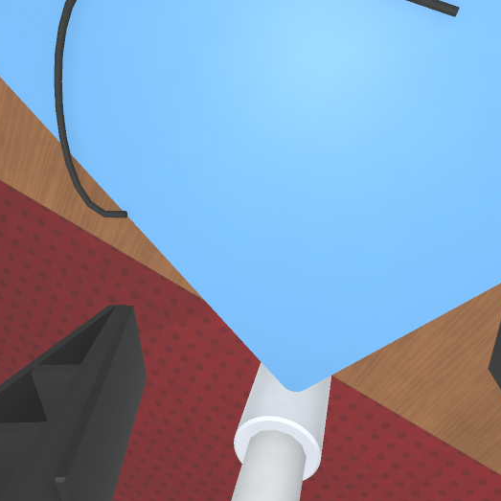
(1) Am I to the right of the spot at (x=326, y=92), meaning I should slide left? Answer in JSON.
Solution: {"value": false}
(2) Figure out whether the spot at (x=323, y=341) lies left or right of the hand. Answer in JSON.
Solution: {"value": "right"}
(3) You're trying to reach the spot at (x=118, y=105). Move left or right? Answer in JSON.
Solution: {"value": "left"}
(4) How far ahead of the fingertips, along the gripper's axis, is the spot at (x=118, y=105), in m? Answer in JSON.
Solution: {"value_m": 0.334}
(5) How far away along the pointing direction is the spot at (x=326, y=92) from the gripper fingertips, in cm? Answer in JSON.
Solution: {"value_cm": 29.8}
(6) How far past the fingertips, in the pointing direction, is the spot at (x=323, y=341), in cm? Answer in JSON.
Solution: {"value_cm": 27.8}
